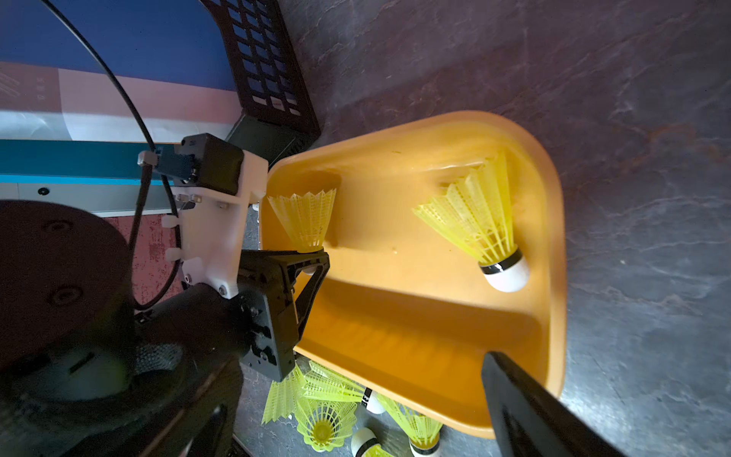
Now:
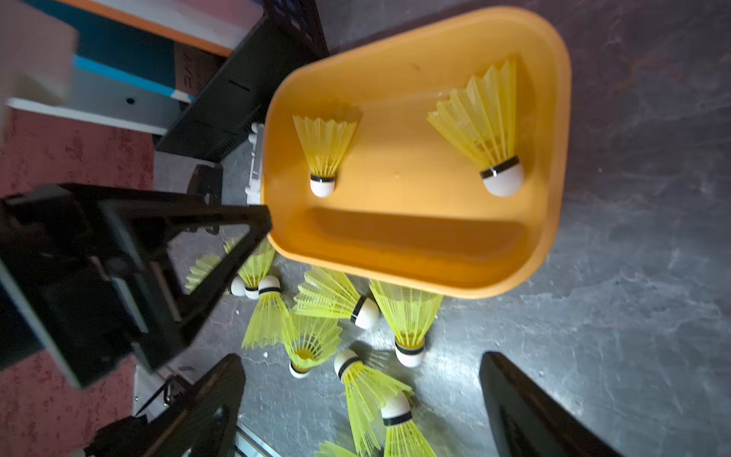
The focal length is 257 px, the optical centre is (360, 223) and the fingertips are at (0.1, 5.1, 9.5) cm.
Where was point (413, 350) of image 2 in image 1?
[427, 450]
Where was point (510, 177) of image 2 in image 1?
[513, 273]
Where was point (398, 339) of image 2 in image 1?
[410, 438]
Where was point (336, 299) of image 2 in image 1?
[344, 384]
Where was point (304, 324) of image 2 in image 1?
[318, 402]
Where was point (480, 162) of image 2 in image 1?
[477, 258]
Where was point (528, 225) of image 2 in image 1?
[540, 321]
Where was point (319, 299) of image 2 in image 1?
[327, 386]
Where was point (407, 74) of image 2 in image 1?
[390, 156]
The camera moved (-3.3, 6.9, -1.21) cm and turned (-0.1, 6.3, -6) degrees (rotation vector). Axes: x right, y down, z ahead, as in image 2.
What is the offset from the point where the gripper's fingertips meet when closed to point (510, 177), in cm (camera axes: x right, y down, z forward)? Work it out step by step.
Match in image 1: (513, 273)
Lens distortion: small
With the camera's turn undone = (513, 273) rotated by (0.1, -6.3, 6) degrees = (471, 283)
Disparity in y = 283 - 177 = 106 px
Pixels from centre = 283 - 223 = 60 px
Depth = (focal length * move down - pixels from centre * move ahead) / disparity = (257 * 6.9 - 60 * (-1.21)) / 106 = (1773.3 - (-72.6)) / 106 = 1845.9 / 106 = 17.4 cm
Right of the camera: about 10.2 cm
Down from the camera: about -2.9 cm
From the fingertips = (right, down, depth) - fingertips = (10.2, -2.9, 17.4) - (0.1, 5.1, 9.5) = (10.1, -8.0, 7.9) cm
Would the fingertips close on that exact spot? no
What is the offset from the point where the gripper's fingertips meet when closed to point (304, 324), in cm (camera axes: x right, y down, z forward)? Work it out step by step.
Match in image 1: (318, 402)
Lens distortion: small
With the camera's turn undone = (318, 402) rotated by (0.1, -6.3, 6) degrees = (269, 399)
Disparity in y = 399 - 324 = 75 px
Pixels from centre = 399 - 223 = 176 px
Depth = (focal length * move down - pixels from centre * move ahead) / disparity = (257 * 6.9 - 176 * (-1.21)) / 75 = (1773.3 - (-212.96)) / 75 = 1986.26 / 75 = 26.5 cm
Right of the camera: about -5.8 cm
Down from the camera: about 9.7 cm
From the fingertips = (right, down, depth) - fingertips = (-5.8, 9.7, 26.5) - (0.1, 5.1, 9.5) = (-5.9, 4.6, 17.0) cm
Would the fingertips close on that exact spot? no
